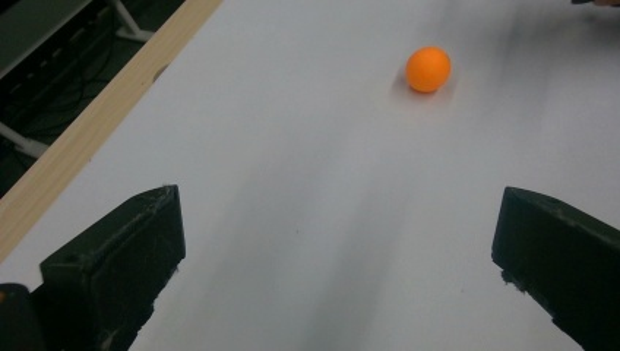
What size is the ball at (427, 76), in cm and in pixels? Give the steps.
Physical span ≈ 4.1 cm
Edge pixels: (427, 47), (427, 94)
Span in pixels = 94 - 47 = 47 px
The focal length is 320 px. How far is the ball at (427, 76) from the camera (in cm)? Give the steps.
Depth = focal length · physical span / span in pixels = 320 · 4.1 / 47 = 27.9 cm
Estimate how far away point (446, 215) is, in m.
0.249
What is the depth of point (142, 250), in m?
0.067
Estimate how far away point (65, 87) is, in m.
1.613
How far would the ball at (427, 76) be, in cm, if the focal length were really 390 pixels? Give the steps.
Depth = focal length · physical span / span in pixels = 390 · 4.1 / 47 = 34.0 cm
